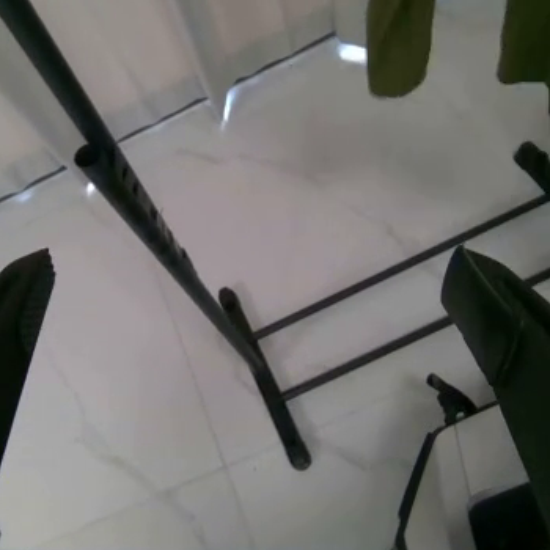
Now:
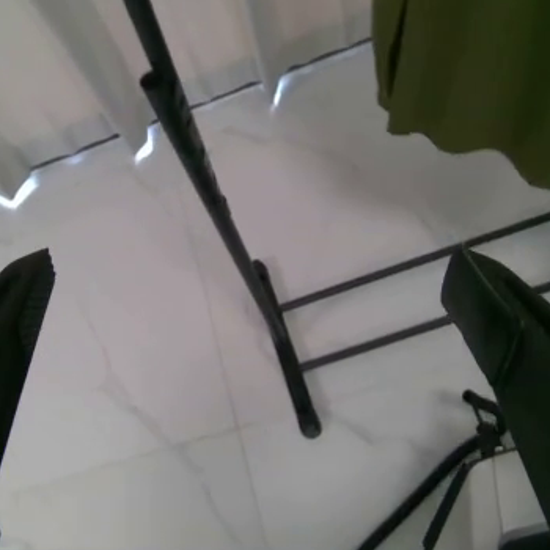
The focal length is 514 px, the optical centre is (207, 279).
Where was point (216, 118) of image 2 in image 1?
[166, 140]
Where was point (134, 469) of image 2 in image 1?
[123, 524]
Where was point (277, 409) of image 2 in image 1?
[264, 443]
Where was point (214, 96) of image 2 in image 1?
[161, 117]
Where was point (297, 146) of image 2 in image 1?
[253, 162]
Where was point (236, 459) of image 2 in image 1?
[228, 501]
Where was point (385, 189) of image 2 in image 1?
[347, 199]
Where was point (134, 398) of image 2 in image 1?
[114, 447]
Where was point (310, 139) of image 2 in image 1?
[265, 153]
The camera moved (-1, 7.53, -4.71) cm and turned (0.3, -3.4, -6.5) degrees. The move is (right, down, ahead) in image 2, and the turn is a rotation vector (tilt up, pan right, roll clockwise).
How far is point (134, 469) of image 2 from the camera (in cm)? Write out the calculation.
Same point in image 1: (123, 524)
Lens distortion: small
With the camera's turn undone = (123, 524) rotated by (-0.3, 3.4, 6.5) degrees = (127, 516)
Parallax in y = 516 - 469 = 47 px
Pixels from centre = 516 - 279 = 237 px
Depth = (focal length × move down - pixels from centre × move ahead) / parallax = (514 × 7.53 - 237 × (-4.71)) / 47 = (3870.42 - (-1116.27)) / 47 = 4986.69 / 47 = 106.1 cm
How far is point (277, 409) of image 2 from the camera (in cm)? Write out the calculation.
Same point in image 1: (264, 443)
Lens distortion: small
With the camera's turn undone = (264, 443) rotated by (-0.3, 3.4, 6.5) degrees = (276, 454)
Parallax in y = 454 - 409 = 45 px
Pixels from centre = 454 - 279 = 175 px
Depth = (focal length × move down - pixels from centre × move ahead) / parallax = (514 × 7.53 - 175 × (-4.71)) / 45 = (3870.42 - (-824.25)) / 45 = 4694.67 / 45 = 104.3 cm
